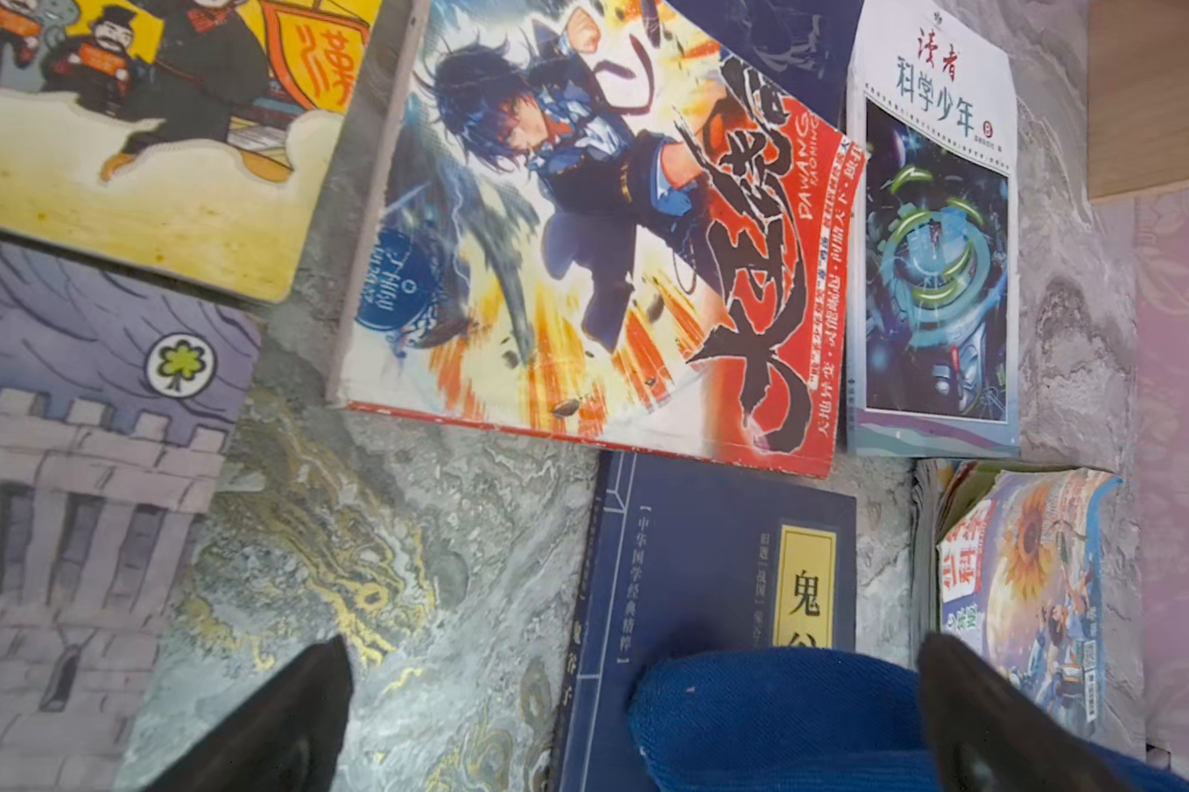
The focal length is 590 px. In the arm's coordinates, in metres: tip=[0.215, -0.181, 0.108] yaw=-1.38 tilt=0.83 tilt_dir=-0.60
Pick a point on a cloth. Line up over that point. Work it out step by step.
Cloth: at (790, 770)
Where the gripper would land: (430, 542)
Gap right in the picture ≈ 0.075 m
Gap up in the picture ≈ -0.055 m
Picture right, in the arm's axes = (cos(yaw), sin(yaw)) = (cos(-1.38), sin(-1.38)) = (0.190, -0.982)
Picture up, in the arm's axes = (-sin(yaw), cos(yaw)) = (0.982, 0.190)
Move = gap right × picture right + gap up × picture up = 0.075 × (0.190, -0.982) + (-0.055) × (0.982, 0.190) = (-0.040, -0.084) m
Target = tip + move = (0.215, -0.181) + (-0.040, -0.084) = (0.175, -0.265) m
Length of the move = √((-0.040)² + (-0.084)²) = 0.093 m
Lined up before moving (within 0.02 m)? 0.093 ≥ 0.02, so no
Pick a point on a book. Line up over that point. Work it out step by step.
Book: at (597, 282)
Where the gripper would land: (430, 542)
Gap right in the picture ≈ 0.048 m
Gap up in the picture ≈ 0.073 m
Picture right, in the arm's axes = (cos(yaw), sin(yaw)) = (cos(-1.38), sin(-1.38)) = (0.190, -0.982)
Picture up, in the arm's axes = (-sin(yaw), cos(yaw)) = (0.982, 0.190)
Move = gap right × picture right + gap up × picture up = 0.048 × (0.190, -0.982) + 0.073 × (0.982, 0.190) = (0.081, -0.033) m
Target = tip + move = (0.215, -0.181) + (0.081, -0.033) = (0.296, -0.214) m
Length of the move = √(0.081² + (-0.033)²) = 0.087 m
Lined up before moving (within 0.02 m)? 0.087 ≥ 0.02, so no
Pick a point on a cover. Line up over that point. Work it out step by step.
Cover: at (935, 347)
Where the gripper would land: (430, 542)
Gap right in the picture ≈ 0.289 m
Gap up in the picture ≈ 0.060 m
Picture right, in the arm's axes = (cos(yaw), sin(yaw)) = (cos(-1.38), sin(-1.38)) = (0.190, -0.982)
Picture up, in the arm's axes = (-sin(yaw), cos(yaw)) = (0.982, 0.190)
Move = gap right × picture right + gap up × picture up = 0.289 × (0.190, -0.982) + 0.060 × (0.982, 0.190) = (0.114, -0.272) m
Target = tip + move = (0.215, -0.181) + (0.114, -0.272) = (0.329, -0.453) m
Length of the move = √(0.114² + (-0.272)²) = 0.295 m
Lined up before moving (within 0.02 m)? 0.295 ≥ 0.02, so no
